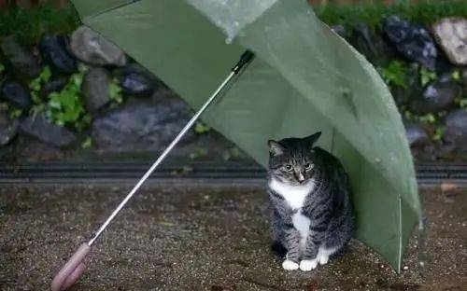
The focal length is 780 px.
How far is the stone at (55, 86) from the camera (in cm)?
558.6
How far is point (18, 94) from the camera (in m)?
5.598
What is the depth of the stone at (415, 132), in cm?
548.8
